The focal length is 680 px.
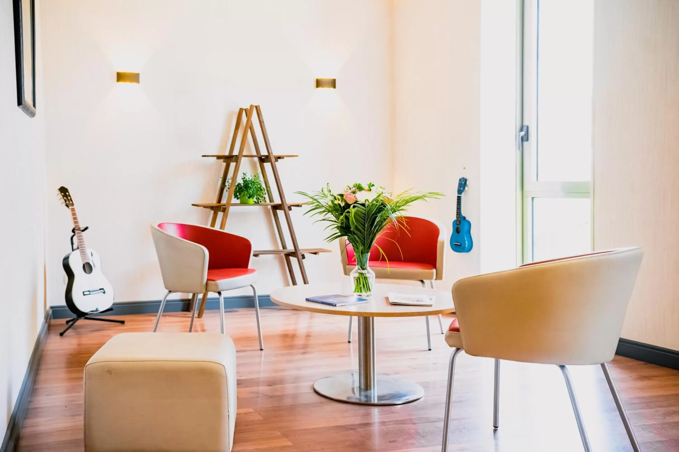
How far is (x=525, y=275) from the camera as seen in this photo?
2090 mm

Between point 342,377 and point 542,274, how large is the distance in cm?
154

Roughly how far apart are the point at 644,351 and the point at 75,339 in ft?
11.1

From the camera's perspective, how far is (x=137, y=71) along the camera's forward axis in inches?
205

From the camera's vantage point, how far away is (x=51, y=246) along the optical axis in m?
4.96

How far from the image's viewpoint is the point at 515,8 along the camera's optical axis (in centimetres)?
485

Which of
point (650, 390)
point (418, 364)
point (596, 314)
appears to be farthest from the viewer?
point (418, 364)

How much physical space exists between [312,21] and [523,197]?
2.32 meters

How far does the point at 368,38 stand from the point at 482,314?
13.7 feet

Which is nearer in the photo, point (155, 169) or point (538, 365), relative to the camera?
point (538, 365)

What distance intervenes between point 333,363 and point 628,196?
6.14 ft

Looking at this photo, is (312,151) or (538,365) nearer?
(538,365)

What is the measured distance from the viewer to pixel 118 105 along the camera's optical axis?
16.9 feet

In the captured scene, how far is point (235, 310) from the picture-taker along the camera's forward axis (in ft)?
17.8

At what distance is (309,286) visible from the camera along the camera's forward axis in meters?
3.32

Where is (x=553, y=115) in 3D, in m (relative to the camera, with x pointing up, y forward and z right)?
(0.75, 4.61, 1.46)

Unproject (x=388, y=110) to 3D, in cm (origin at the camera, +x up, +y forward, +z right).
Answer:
(103, 598, 43)

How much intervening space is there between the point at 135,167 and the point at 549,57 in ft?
10.3

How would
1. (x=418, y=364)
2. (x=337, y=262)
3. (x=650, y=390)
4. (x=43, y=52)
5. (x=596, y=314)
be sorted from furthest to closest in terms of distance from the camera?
(x=337, y=262)
(x=43, y=52)
(x=418, y=364)
(x=650, y=390)
(x=596, y=314)

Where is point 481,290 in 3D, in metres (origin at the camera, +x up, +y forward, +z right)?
(-0.21, 2.16, 0.46)

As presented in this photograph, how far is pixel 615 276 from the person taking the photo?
2.06m

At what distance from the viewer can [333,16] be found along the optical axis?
5754mm

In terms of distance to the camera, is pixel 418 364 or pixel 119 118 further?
pixel 119 118
